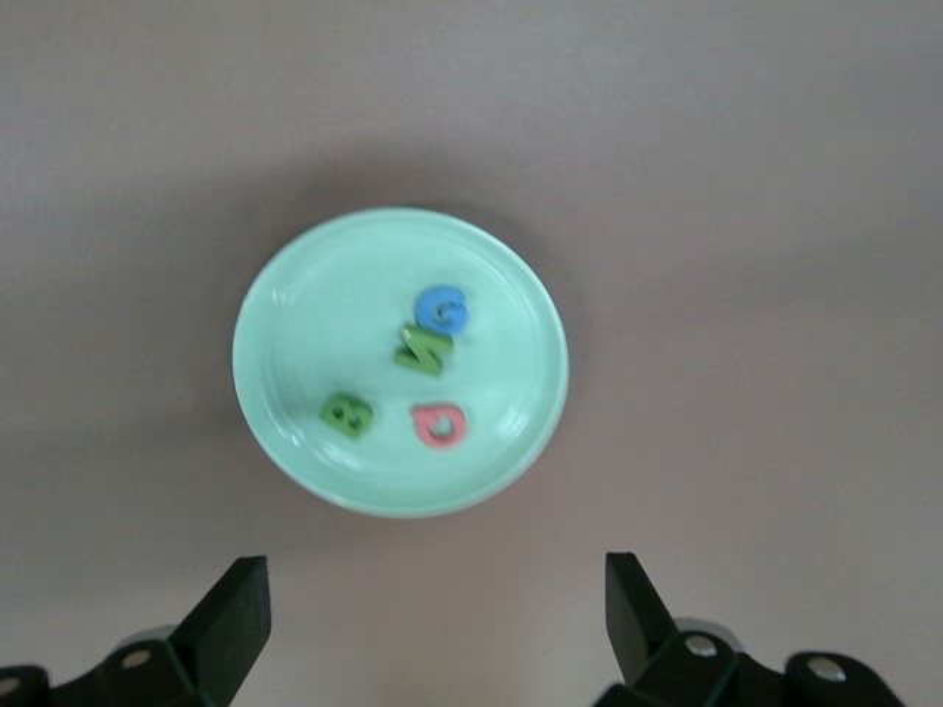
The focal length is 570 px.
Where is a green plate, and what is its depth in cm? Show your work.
Pixel: (329, 308)
Edges: (233, 363), (568, 363)
Apparent span = 568 - 233 = 335 px
Actual span ≈ 19.8 cm
Distance from the camera = focal length · actual span / apparent span = 570 · 19.8 / 335 = 33.7 cm
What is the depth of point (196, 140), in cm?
30.9
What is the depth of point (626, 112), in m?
0.317
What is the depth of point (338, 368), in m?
0.361
